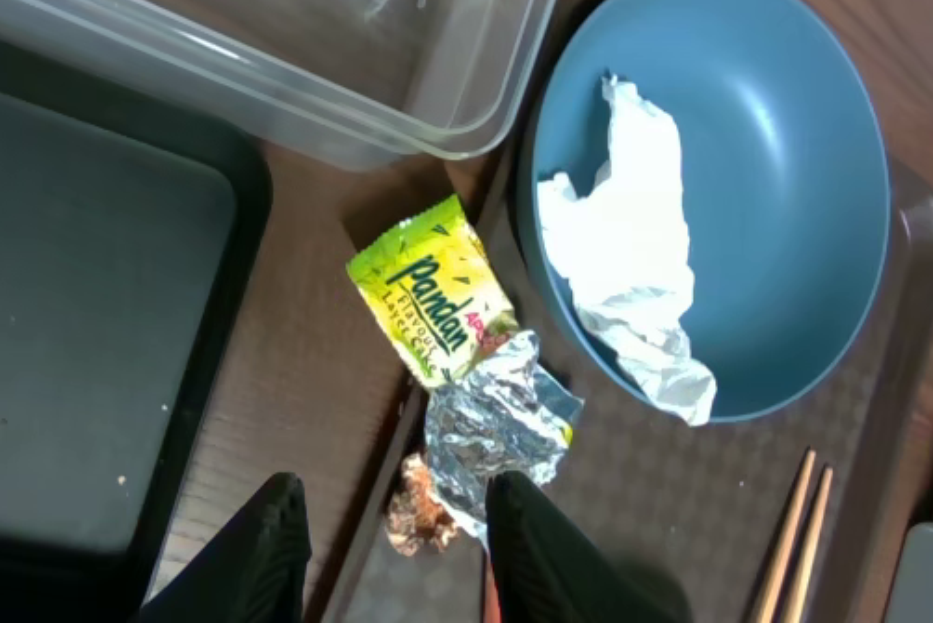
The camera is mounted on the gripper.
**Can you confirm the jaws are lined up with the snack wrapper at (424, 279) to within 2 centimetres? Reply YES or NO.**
NO

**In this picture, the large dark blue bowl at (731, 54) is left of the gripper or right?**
right

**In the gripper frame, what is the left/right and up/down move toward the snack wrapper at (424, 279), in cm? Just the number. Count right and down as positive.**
(+1.1, +3.3)

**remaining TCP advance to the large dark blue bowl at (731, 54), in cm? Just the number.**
25.4

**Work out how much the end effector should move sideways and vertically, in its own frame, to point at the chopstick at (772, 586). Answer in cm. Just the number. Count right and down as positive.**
(+20.9, +22.3)

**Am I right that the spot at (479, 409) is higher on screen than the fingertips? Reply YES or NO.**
YES

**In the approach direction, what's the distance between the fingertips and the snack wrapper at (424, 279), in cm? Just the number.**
15.3

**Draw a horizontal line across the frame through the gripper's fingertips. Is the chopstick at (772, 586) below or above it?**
below

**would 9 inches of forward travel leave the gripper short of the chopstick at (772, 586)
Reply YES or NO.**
NO

